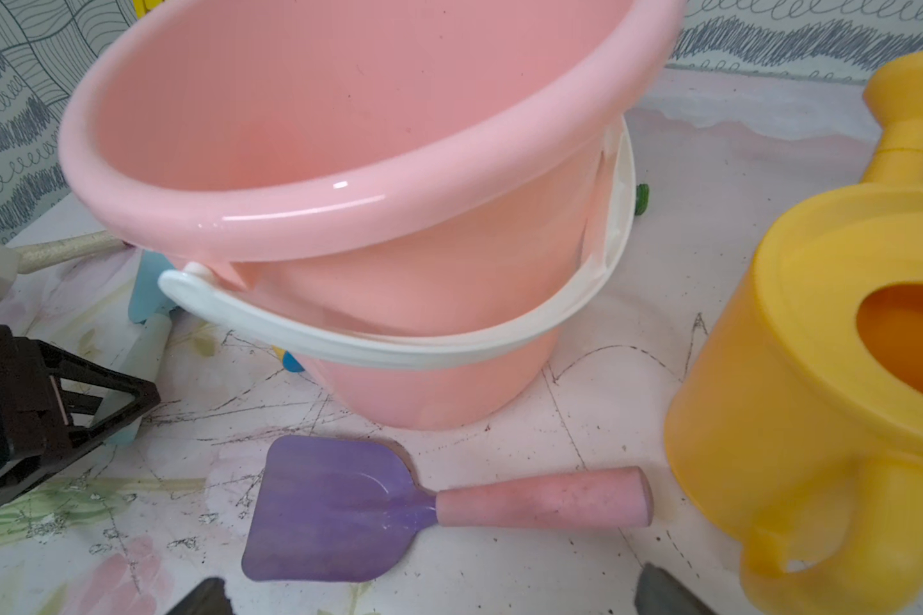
[request] If this photo were flipped upside down, would the yellow watering can located at (859, 413) appear above the purple spade located at (343, 509)?
[reply] no
[request] If this image were rotated 180 degrees, which side of the purple spade located at (343, 509) would the gripper be on, left or right?
[reply] left
[request] Suppose a lens blur is added that grows stronger with distance from the camera. Which of the purple spade located at (343, 509) or the yellow watering can located at (859, 413) would be less blurred?
[reply] the yellow watering can
[request] To stack the yellow watering can located at (859, 413) on top of the purple spade located at (343, 509), which way across the picture must the yellow watering can located at (859, 413) be moved, right or left?
[reply] left
[request] Stretching a string straight from the camera to each, which of the yellow watering can located at (859, 413) or the purple spade located at (343, 509) needs more string?
[reply] the purple spade
